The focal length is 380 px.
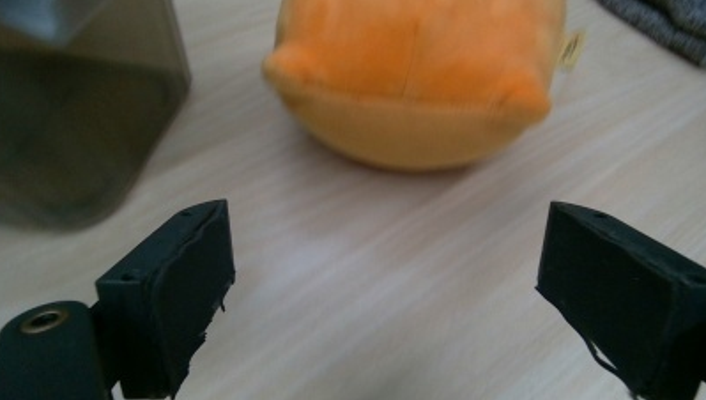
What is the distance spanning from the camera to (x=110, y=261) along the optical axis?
0.557 ft

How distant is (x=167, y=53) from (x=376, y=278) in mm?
162

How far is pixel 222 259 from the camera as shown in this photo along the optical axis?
0.08 meters

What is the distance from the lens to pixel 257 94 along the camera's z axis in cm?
23.5

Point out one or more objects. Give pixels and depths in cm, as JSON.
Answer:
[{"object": "toy", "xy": [420, 76], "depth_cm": 14.5}]

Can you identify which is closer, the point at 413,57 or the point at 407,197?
the point at 413,57

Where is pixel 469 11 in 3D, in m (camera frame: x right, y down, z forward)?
(0.044, -0.071, 0.144)

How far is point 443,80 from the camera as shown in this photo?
0.477ft

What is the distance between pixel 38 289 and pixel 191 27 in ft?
0.66

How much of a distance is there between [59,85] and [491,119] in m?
0.16

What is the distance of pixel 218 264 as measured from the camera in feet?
0.27

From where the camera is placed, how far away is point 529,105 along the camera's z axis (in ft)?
0.47

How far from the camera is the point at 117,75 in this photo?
16.7 centimetres

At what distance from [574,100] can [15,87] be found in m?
0.27

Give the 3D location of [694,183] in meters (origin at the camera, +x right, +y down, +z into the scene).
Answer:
(0.182, -0.009, 0.204)

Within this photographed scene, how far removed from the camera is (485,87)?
0.15 metres

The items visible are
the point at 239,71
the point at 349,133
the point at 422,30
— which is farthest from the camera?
the point at 239,71

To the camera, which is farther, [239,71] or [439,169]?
[239,71]
